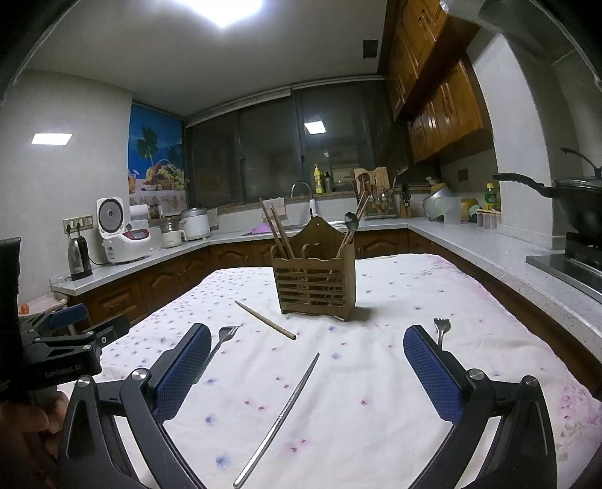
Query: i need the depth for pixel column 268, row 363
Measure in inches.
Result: 12.0 inches
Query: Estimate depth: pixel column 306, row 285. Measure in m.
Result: 0.429 meters
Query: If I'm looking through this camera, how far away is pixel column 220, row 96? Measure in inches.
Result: 74.8 inches
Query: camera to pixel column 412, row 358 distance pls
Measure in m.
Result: 0.093 meters
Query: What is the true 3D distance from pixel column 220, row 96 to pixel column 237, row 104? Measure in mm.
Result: 214 millimeters
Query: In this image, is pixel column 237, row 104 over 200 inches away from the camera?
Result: no
